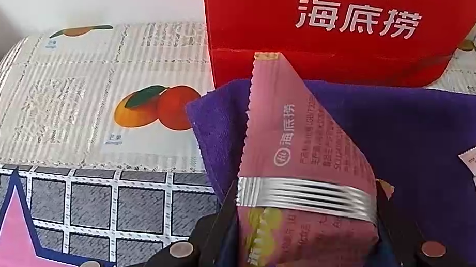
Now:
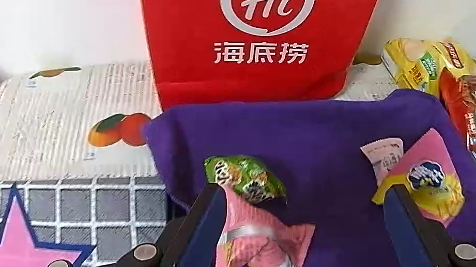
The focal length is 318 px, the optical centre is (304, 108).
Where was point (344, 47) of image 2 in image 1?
[459, 23]
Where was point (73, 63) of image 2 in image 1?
[104, 21]
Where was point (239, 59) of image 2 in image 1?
[329, 24]
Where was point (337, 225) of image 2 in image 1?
hidden
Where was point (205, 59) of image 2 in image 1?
[284, 19]
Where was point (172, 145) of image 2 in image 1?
[228, 131]
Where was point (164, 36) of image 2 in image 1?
out of view
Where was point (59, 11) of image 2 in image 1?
out of view
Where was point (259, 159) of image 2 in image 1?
hidden
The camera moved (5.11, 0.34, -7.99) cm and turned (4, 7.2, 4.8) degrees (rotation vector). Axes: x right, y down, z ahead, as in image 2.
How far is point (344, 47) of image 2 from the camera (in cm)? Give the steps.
In image 1: (459, 23)
Lens distortion: too large to triangulate
Estimated depth ~ 33.8 cm
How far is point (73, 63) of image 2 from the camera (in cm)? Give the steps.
In image 1: (104, 21)
Lens distortion: too large to triangulate
Estimated depth ~ 36.2 cm
